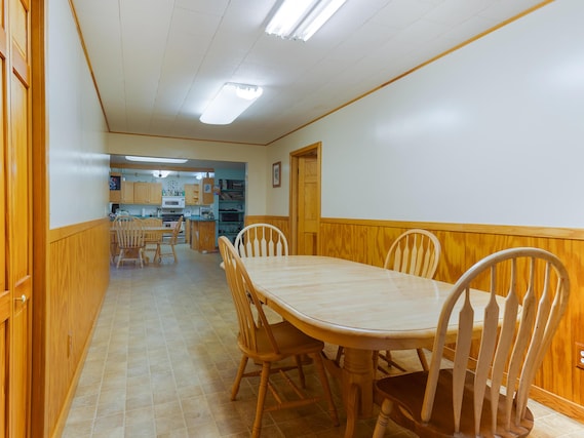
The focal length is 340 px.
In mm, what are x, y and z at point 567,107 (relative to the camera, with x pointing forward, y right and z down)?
(1850, 1470, -599)

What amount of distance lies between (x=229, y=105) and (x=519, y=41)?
238cm

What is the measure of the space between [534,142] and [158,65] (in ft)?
8.93

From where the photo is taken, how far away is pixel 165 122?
4.45m

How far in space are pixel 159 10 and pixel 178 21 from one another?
0.44 feet

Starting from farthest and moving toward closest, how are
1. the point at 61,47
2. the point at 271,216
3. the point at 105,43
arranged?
the point at 271,216, the point at 105,43, the point at 61,47

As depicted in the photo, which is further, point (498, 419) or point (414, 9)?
point (414, 9)

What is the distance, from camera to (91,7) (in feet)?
6.35

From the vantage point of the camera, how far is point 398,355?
2.43m

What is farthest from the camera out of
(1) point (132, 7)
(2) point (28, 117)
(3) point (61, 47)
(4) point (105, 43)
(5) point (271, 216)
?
(5) point (271, 216)

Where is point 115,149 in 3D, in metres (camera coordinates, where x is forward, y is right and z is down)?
(4.92, -2.63, -1.04)

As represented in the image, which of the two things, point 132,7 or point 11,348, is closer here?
point 11,348

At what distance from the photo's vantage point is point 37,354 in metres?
1.25

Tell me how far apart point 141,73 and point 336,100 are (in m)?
1.92

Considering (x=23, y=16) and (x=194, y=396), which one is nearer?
(x=23, y=16)

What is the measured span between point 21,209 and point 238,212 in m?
7.66

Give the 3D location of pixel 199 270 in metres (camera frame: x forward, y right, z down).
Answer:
(5.64, -1.57, 0.87)

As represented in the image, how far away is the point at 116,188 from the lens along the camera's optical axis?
7.47 metres

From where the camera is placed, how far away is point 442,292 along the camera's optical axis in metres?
1.49

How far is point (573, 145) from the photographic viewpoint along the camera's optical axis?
183 centimetres

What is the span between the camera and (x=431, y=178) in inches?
105

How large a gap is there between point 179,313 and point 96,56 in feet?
7.71

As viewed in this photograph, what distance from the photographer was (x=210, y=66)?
2.75 m
